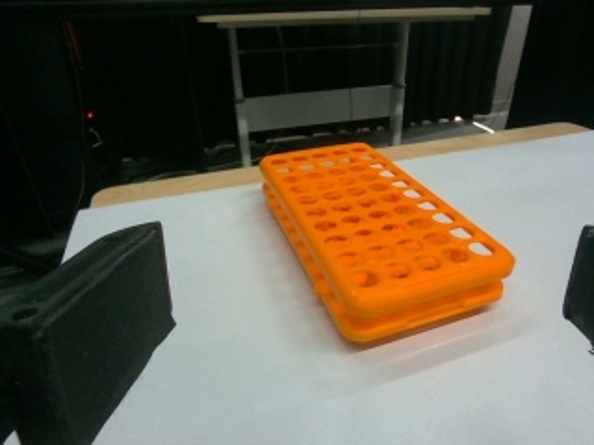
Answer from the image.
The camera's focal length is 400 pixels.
> Pixel (112, 349) is how far from pixel (86, 199) (centimeters)? Spell it out.
One hundred fifty-four centimetres.
> Would you say pixel (591, 288) or pixel (86, 199) is farther from the camera?
Pixel (86, 199).
> Is pixel (184, 97) farther from the camera than pixel (112, 349)? Answer yes or no.
Yes.
